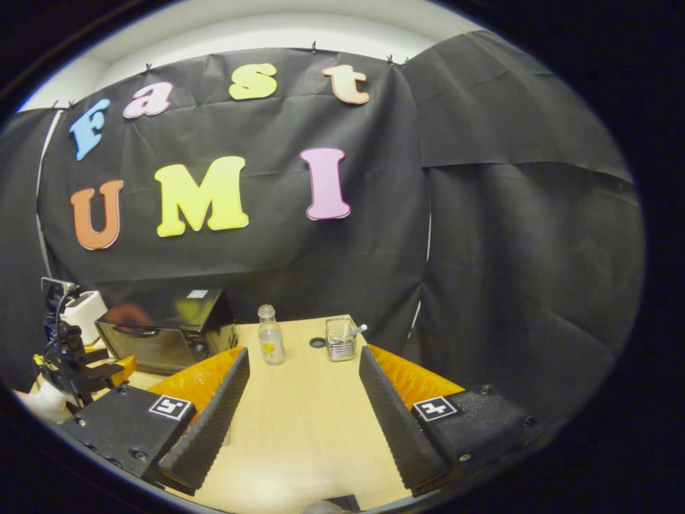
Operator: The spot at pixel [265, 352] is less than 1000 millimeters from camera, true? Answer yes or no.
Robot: Yes.
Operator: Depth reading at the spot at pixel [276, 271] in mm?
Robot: Approx. 814 millimeters.
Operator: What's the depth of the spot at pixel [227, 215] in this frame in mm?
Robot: Approx. 729 millimeters.
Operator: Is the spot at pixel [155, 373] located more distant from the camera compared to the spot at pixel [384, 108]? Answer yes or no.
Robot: No.
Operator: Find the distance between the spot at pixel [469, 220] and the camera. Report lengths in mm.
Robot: Approx. 710 millimeters.
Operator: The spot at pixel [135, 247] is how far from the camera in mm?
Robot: Approx. 606 millimeters.
